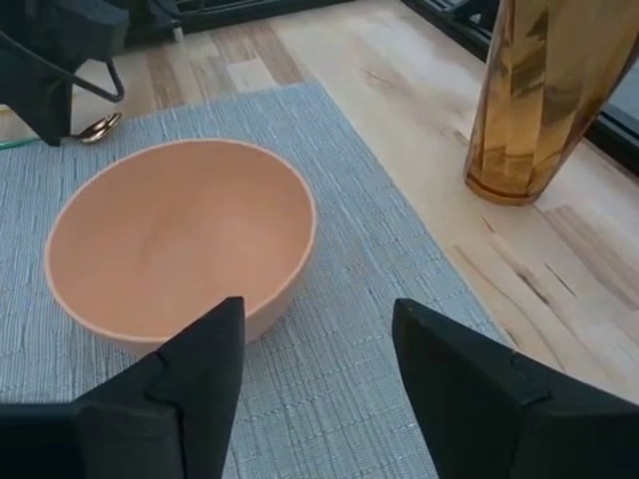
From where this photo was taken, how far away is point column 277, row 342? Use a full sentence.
Looking through the camera, point column 277, row 342 is about 250 millimeters away.
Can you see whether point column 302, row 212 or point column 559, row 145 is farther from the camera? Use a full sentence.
Of point column 302, row 212 and point column 559, row 145, the one sitting further away is point column 559, row 145.
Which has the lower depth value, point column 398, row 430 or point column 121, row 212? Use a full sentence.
When point column 398, row 430 and point column 121, row 212 are compared by distance to the camera, the closer is point column 398, row 430.
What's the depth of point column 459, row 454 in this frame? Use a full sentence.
The depth of point column 459, row 454 is 77 millimeters.
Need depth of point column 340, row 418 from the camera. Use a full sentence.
Seen from the camera, point column 340, row 418 lies at a depth of 224 millimeters.
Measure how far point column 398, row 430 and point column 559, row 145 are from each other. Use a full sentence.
From point column 398, row 430 to point column 559, row 145 it is 208 millimeters.
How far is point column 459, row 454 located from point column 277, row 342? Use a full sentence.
The real-world distance between point column 459, row 454 and point column 277, row 342 is approximately 182 millimeters.
